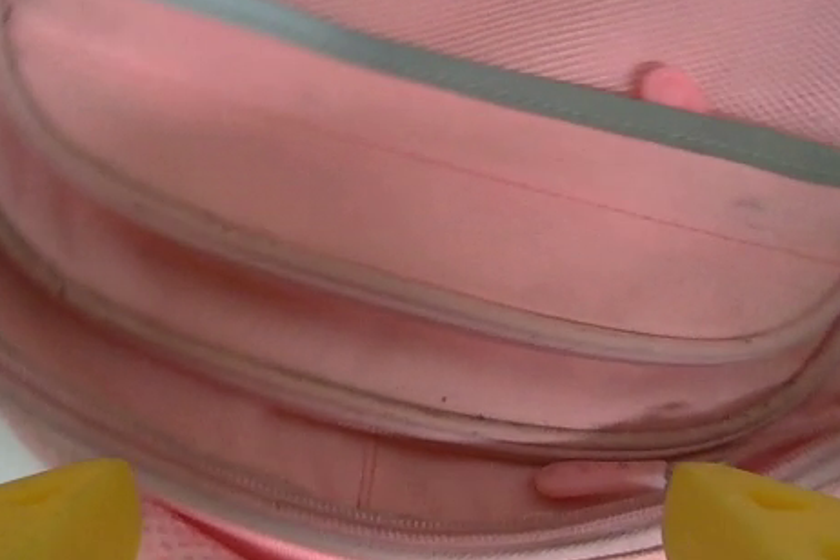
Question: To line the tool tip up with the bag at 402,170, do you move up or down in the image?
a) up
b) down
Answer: a

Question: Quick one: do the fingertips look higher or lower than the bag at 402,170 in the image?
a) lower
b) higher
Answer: a

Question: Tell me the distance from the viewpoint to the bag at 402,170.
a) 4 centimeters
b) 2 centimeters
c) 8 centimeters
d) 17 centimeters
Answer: d

